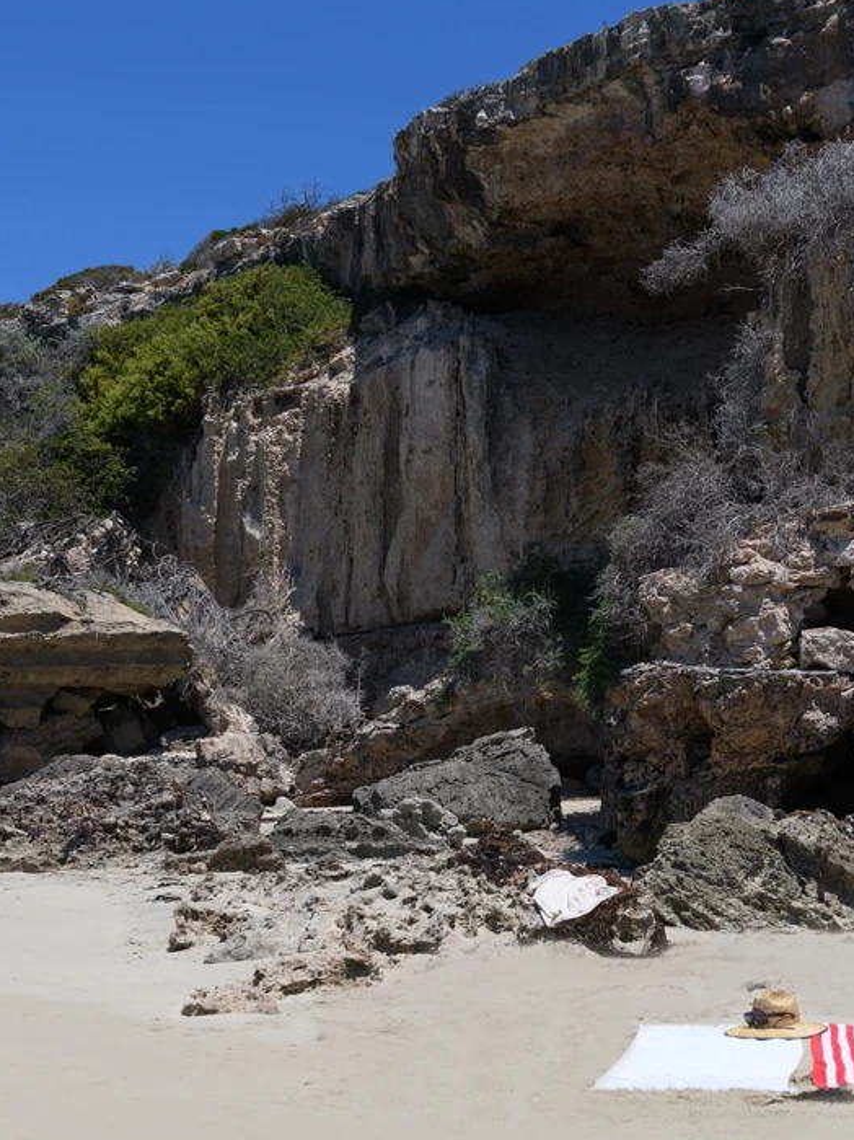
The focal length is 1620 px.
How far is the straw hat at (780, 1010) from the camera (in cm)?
553.9
